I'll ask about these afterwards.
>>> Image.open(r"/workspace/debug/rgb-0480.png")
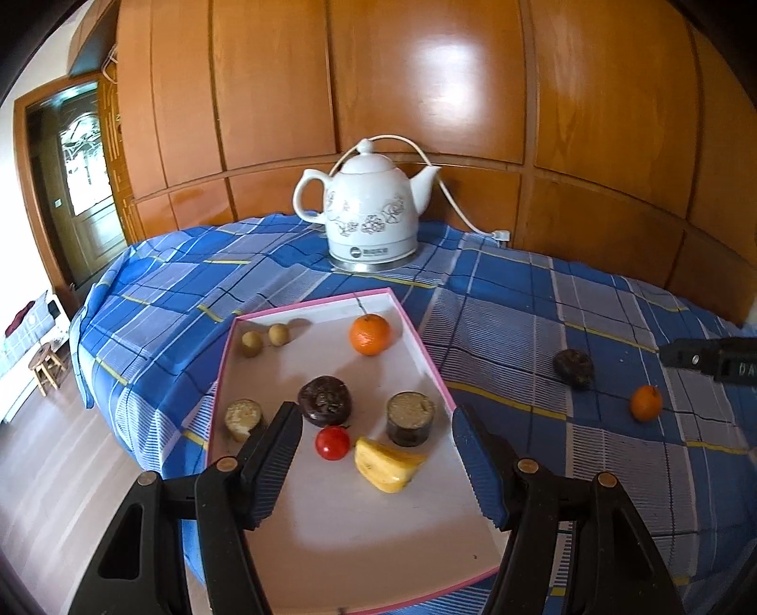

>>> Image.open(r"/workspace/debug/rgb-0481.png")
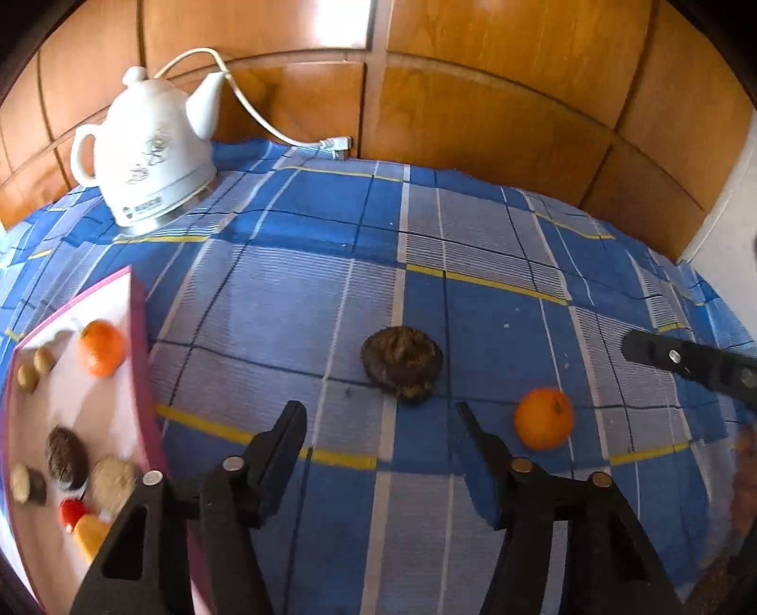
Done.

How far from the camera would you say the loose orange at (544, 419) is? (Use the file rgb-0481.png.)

142 millimeters

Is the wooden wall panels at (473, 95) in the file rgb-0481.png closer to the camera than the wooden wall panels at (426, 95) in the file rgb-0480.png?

Yes

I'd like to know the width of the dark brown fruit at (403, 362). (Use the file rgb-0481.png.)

48 millimeters

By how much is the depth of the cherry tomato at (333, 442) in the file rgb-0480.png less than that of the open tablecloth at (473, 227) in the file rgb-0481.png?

92 millimeters

